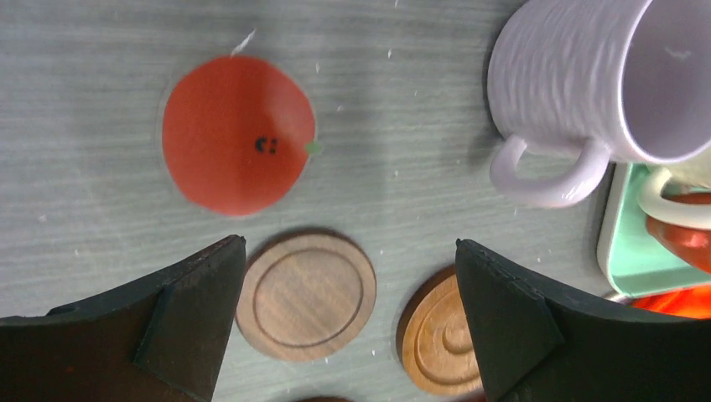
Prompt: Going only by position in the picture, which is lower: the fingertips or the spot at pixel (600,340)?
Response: the spot at pixel (600,340)

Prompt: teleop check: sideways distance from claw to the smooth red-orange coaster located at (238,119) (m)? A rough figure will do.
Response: 0.06 meters to the left

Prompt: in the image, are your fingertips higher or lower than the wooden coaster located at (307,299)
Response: higher

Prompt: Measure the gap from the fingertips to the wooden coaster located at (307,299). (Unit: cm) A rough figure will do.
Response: about 10 centimeters

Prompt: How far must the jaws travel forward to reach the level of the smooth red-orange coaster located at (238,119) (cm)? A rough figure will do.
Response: about 7 centimeters

